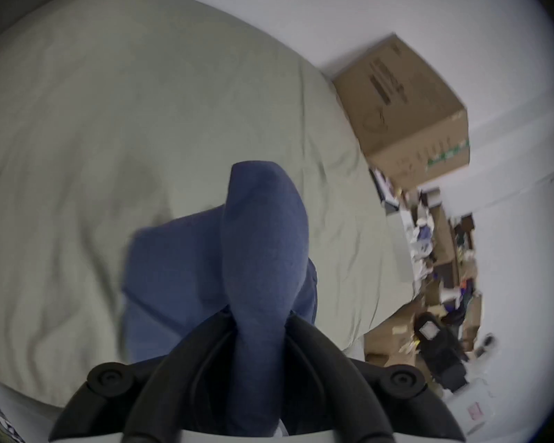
### What distance separates the spot at pixel [340, 96] from the camera in centimeters?
Somewhere near 88.4 centimeters.

### What distance separates the spot at pixel [371, 141] from the camera in centimeters?
Somewhere near 73.9 centimeters.

### What distance separates the spot at pixel [371, 226] from the camera in centimeters?
Somewhere near 57.7 centimeters.

